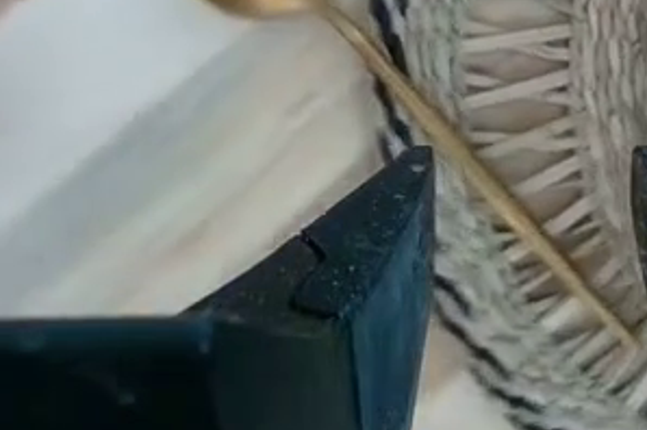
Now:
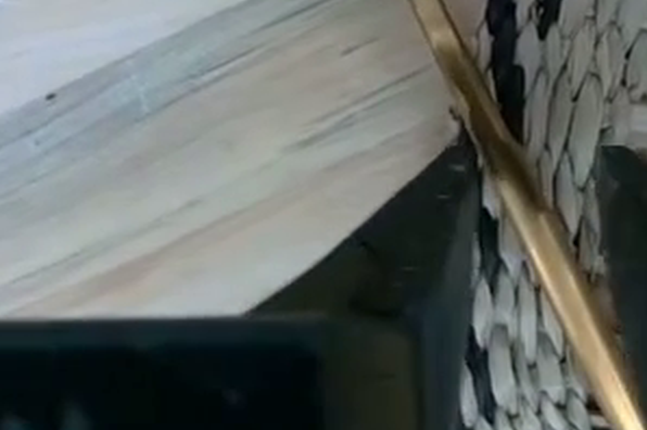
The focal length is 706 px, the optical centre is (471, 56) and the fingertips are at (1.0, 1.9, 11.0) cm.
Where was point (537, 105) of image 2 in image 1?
[411, 53]
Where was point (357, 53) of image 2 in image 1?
[304, 56]
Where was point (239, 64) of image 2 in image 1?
[239, 80]
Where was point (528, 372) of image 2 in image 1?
[452, 216]
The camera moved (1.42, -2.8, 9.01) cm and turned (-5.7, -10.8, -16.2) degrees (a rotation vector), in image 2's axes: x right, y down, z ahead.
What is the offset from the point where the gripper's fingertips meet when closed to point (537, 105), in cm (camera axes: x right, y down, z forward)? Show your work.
In image 1: (411, 53)
Lens distortion: small
With the camera's turn undone = (411, 53) rotated by (5.7, 10.8, 16.2) degrees = (556, -15)
Disparity in y = -15 - 105 = -120 px
Pixels from centre = -15 - 56 = -71 px
Depth = (focal length * move down - pixels from centre * move ahead) / disparity = (706 * (-2.8) - (-71) * 9.01) / (-120) = (-1976.8 - (-639.71)) / (-120) = -1337.09 / (-120) = 11.1 cm
Right of the camera = (x - centre x) * depth / focal length = (537 - 471) * 11.1 / 706 = 1.0 cm
Down from the camera = (y - centre y) * depth / focal length = (105 - 56) * 11.1 / 706 = 0.8 cm
From the fingertips = (right, down, depth) - fingertips = (1.0, 0.8, 11.1) - (1.0, 1.9, 11.0) = (0.0, -1.1, 0.1) cm
Between the fingers? maybe
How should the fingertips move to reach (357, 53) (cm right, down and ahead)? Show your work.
In image 1: (304, 56)
Lens distortion: small
With the camera's turn undone = (304, 56) rotated by (5.7, 10.8, 16.2) degrees = (454, -40)
Disparity in x = 454 - 357 = 97 px
Pixels from centre = 454 - 471 = -17 px
Depth = (focal length * move right - pixels from centre * move ahead) / disparity = (706 * 1.42 - (-17) * 9.01) / 97 = (1002.52 - (-153.17)) / 97 = 1155.69 / 97 = 11.9 cm
Right of the camera = (x - centre x) * depth / focal length = (357 - 471) * 11.9 / 706 = -1.9 cm
Down from the camera = (y - centre y) * depth / focal length = (53 - 56) * 11.9 / 706 = -0.1 cm
From the fingertips = (right, down, depth) - fingertips = (-1.9, -0.1, 11.9) - (1.0, 1.9, 11.0) = (-2.9, -2.0, 0.9) cm
Between the fingers? no
